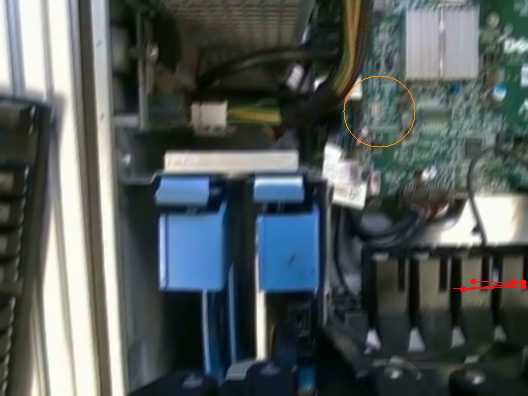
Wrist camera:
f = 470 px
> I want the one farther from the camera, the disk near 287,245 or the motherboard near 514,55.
the motherboard
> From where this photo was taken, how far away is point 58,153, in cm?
31.9 cm
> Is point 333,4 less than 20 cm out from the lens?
no
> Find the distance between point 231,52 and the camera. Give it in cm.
23.5 cm
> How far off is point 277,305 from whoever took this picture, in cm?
16.8 cm
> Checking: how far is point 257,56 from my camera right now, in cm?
20.7 cm
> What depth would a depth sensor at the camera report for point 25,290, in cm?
31.6 cm
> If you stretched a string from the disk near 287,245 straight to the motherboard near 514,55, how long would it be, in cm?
22.0 cm
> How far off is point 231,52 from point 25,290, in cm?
21.2 cm
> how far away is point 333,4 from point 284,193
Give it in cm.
17.1 cm
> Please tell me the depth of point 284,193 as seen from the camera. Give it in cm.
15.4 cm
